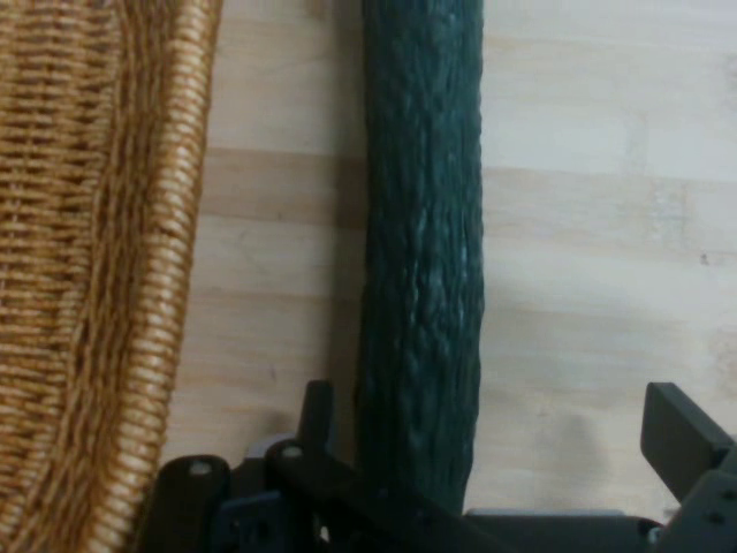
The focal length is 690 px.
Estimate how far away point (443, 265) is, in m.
0.19
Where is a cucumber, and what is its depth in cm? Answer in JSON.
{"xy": [423, 293], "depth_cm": 18.8}
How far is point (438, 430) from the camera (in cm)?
18.4
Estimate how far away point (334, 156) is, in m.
0.23
